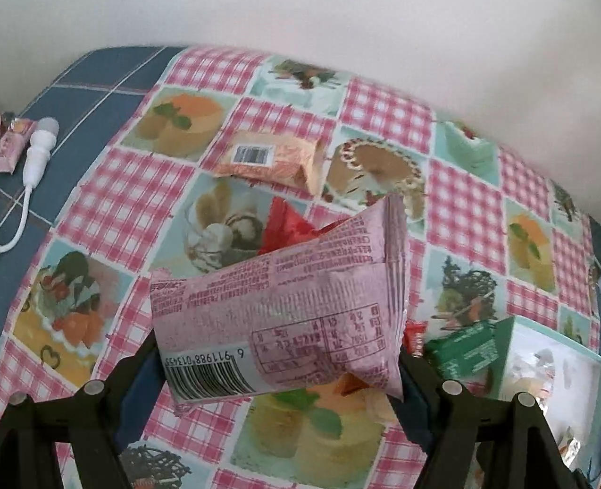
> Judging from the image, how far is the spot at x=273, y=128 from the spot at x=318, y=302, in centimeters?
28.0 centimetres
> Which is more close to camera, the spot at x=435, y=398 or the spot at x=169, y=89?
the spot at x=435, y=398
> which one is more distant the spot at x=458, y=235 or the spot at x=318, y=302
the spot at x=458, y=235
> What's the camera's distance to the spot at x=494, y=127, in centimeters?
35.9 centimetres
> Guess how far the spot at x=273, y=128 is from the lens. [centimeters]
31.2 centimetres
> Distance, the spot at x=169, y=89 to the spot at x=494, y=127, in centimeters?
48.7 centimetres
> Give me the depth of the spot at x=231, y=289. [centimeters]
8.6 centimetres
